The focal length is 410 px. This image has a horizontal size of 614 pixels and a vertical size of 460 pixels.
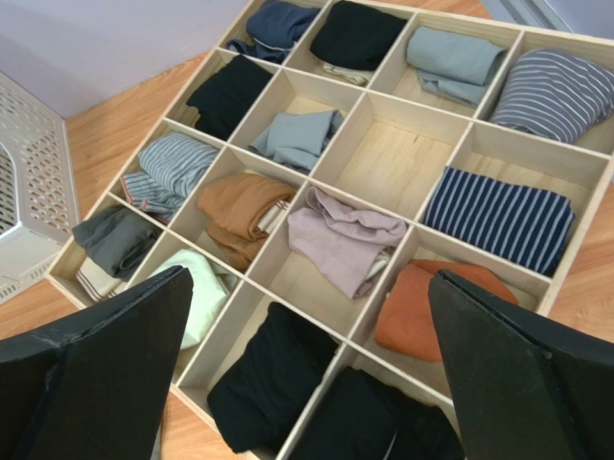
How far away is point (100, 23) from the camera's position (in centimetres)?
53.5

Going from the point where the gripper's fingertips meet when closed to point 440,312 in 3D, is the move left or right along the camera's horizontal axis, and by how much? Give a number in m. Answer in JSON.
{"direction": "right", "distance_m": 0.042}

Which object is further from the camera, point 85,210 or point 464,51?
point 85,210

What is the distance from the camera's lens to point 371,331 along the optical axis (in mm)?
336

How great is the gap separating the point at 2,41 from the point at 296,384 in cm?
56.9

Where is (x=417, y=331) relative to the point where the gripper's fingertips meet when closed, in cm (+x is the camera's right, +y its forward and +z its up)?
(8.2, 15.9, -5.9)

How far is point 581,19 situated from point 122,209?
0.515 metres

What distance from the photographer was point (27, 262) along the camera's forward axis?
0.482 m

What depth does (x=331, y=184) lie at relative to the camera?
40.8 cm

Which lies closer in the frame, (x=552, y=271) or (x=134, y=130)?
(x=552, y=271)

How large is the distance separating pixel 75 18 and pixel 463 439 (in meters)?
0.625

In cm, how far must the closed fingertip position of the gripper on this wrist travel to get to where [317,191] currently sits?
23.0

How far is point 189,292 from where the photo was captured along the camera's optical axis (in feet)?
0.501

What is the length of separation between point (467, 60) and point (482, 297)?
1.201 ft

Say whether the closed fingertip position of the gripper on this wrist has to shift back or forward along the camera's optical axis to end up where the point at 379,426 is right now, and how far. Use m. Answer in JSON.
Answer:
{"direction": "forward", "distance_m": 0.133}

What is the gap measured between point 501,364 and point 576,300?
0.288 m

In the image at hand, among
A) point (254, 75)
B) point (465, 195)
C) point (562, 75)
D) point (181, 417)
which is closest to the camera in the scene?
point (465, 195)

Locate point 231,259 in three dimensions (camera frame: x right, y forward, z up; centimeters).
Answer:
(-7.2, 39.6, -2.8)

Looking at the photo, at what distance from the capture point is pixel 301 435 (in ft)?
0.993

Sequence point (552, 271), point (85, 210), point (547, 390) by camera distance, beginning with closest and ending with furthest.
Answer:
point (547, 390), point (552, 271), point (85, 210)

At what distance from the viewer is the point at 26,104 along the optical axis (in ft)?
1.867

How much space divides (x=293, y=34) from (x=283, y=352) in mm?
359

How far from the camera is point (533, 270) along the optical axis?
0.296 m

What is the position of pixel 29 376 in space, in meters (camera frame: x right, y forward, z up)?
(-0.045, 0.066, -0.024)

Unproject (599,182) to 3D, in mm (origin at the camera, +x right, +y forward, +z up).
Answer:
(217, 301, 35)

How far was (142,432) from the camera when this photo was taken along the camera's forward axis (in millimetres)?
110

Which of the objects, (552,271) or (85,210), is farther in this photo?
(85,210)
